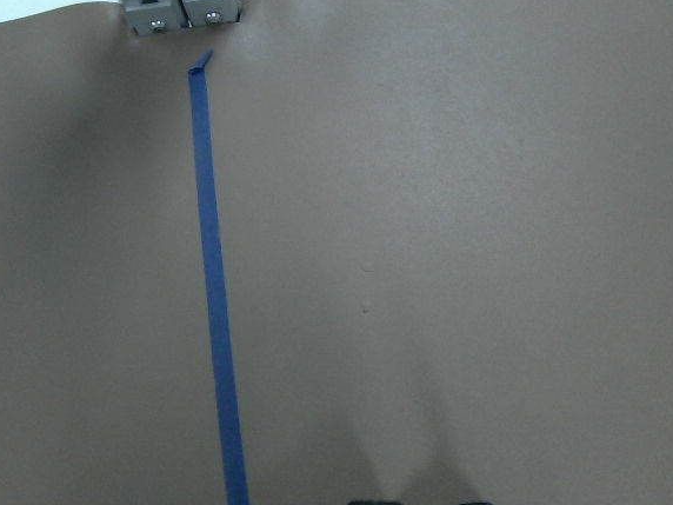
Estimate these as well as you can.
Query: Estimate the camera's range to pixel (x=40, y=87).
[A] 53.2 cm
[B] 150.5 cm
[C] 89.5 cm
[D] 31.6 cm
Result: D
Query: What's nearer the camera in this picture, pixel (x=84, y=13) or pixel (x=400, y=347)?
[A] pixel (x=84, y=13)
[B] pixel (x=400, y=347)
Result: B
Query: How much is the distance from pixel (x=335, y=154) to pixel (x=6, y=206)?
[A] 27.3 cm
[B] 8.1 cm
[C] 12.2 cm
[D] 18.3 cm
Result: D
